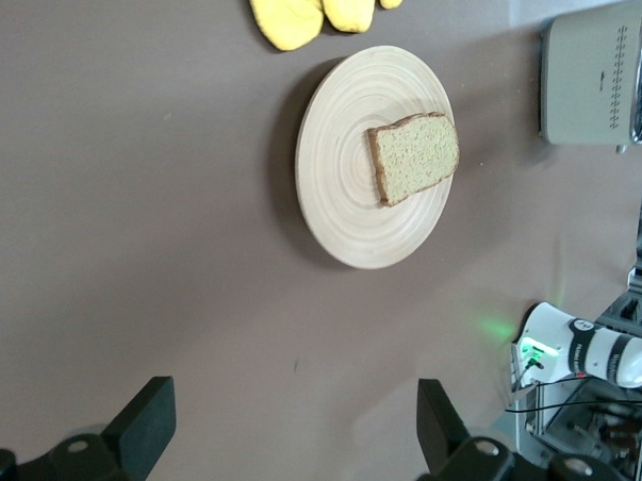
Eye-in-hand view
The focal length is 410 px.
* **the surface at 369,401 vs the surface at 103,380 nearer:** the surface at 103,380
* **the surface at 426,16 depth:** 62.4 cm
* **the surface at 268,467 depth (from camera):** 60.5 cm
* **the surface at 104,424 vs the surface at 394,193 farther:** the surface at 394,193
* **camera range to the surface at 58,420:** 41.9 cm
